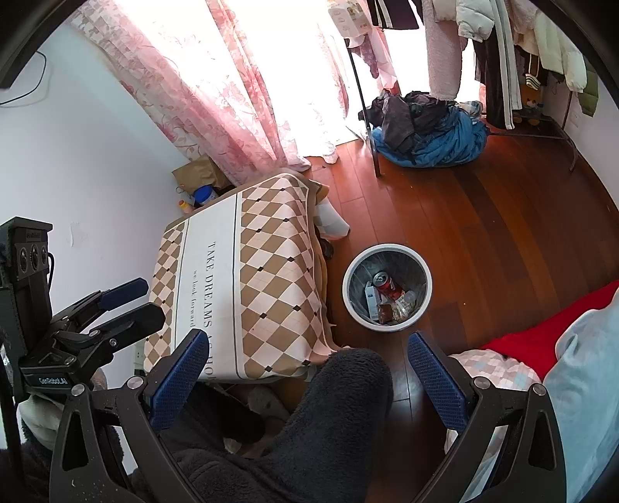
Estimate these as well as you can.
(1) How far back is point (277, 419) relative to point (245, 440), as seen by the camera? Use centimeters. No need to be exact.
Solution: 13 cm behind.
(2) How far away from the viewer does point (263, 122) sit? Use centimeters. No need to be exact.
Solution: Somewhere near 103 cm.
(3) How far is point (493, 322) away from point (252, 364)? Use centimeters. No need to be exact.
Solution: Around 82 cm, point to point.
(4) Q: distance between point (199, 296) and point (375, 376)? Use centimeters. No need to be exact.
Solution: The distance is about 50 cm.
